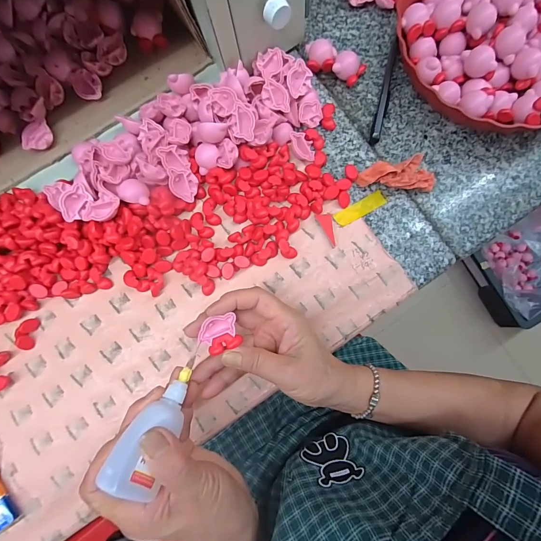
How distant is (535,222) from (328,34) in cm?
102.6

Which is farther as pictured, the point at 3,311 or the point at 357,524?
the point at 3,311

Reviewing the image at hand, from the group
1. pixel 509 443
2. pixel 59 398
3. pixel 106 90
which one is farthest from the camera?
pixel 106 90

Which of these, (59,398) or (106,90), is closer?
(59,398)

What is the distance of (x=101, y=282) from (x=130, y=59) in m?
0.256

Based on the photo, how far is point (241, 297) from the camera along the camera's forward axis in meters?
0.281

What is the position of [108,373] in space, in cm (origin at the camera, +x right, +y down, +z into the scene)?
(-16.5, 10.6, 34.6)

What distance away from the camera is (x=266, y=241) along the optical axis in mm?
349

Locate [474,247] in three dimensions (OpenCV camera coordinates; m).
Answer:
(0.231, -0.026, 0.342)

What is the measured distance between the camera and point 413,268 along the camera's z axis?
1.110ft

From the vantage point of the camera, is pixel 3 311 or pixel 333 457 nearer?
pixel 333 457

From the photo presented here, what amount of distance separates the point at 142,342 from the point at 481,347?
1139 mm

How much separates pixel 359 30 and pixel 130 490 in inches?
20.91

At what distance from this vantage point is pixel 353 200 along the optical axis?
358mm

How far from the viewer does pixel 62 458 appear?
33.8 cm

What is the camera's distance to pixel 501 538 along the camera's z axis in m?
0.168

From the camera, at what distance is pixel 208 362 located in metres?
0.293

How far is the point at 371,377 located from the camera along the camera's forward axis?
0.293m

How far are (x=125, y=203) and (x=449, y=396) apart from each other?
377mm

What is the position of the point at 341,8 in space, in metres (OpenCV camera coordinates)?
(0.094, -0.337, 0.412)

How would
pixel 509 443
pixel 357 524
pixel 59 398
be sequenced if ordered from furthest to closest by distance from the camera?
pixel 59 398, pixel 509 443, pixel 357 524

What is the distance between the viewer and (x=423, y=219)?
1.145ft

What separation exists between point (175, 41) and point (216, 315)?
33.2 cm
